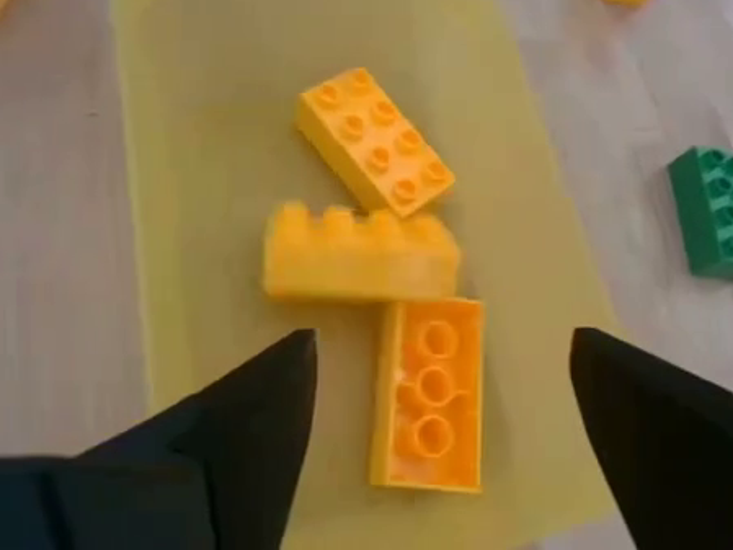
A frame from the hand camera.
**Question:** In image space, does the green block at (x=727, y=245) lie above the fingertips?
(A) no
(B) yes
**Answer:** B

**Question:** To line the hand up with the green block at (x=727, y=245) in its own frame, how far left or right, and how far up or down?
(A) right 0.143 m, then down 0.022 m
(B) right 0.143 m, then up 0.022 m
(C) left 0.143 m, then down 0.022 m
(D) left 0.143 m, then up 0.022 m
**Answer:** A

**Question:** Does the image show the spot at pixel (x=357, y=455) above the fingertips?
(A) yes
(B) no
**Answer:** B

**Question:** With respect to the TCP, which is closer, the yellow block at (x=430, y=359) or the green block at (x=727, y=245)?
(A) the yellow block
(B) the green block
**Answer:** A

